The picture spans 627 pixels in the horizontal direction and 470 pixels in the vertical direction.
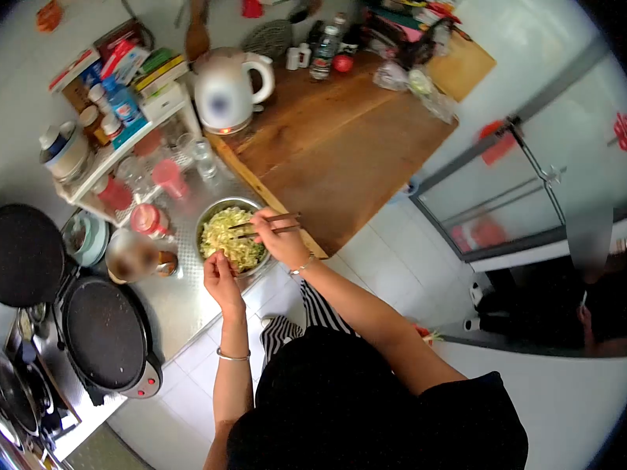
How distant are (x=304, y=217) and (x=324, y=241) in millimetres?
82

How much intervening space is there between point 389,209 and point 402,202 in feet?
0.44

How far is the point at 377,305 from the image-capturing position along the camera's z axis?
37.6 cm

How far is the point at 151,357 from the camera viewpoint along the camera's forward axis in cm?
47.1

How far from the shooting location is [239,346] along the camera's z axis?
1.255 feet

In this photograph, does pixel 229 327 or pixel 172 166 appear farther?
pixel 172 166

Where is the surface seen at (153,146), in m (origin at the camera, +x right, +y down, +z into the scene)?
(-0.472, -0.271, 0.565)

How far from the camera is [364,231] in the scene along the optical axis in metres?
1.53

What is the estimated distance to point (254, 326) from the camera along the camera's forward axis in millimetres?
1242

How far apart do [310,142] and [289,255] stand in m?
0.42

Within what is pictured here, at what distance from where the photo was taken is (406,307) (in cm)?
155.6

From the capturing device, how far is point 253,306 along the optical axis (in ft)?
4.15

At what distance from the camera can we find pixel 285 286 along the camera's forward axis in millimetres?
1296

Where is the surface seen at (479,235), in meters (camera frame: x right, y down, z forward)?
(1.154, -0.005, 1.379)

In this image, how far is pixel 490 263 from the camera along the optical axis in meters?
1.47

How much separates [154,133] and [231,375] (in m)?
0.67

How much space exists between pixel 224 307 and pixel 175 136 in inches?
21.24

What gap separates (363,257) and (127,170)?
53.80 inches

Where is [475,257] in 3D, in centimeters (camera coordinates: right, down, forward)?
(122.2, 15.7, 151.0)
